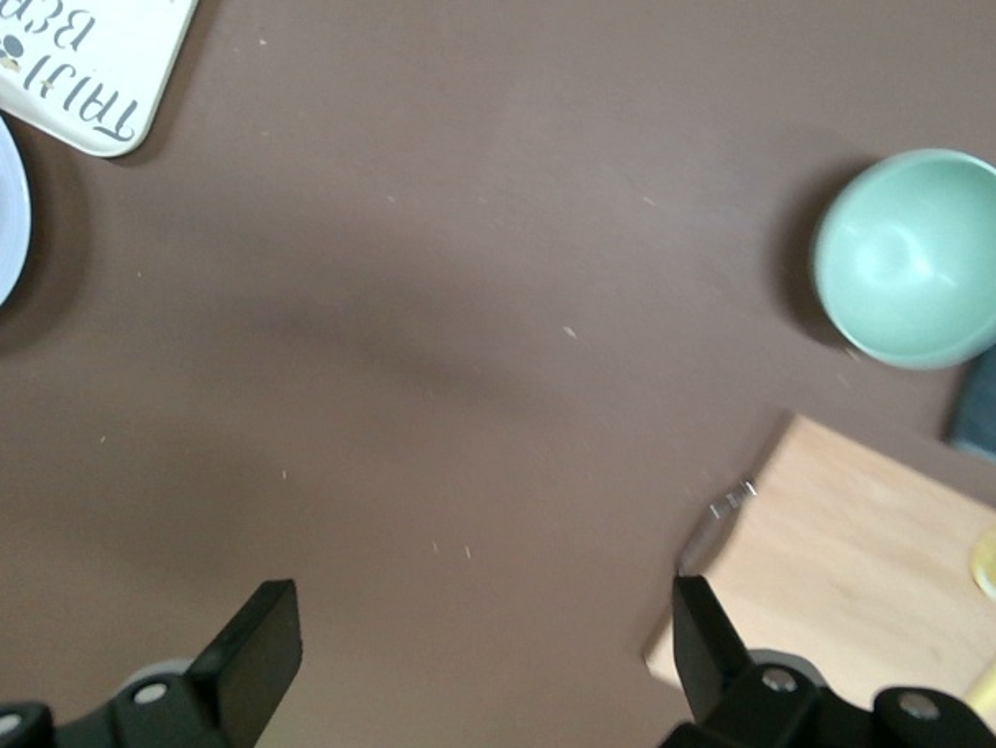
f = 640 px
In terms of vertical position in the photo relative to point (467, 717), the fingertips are further up.
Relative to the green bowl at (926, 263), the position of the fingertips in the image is lower.
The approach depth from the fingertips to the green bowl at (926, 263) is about 28.0 centimetres.
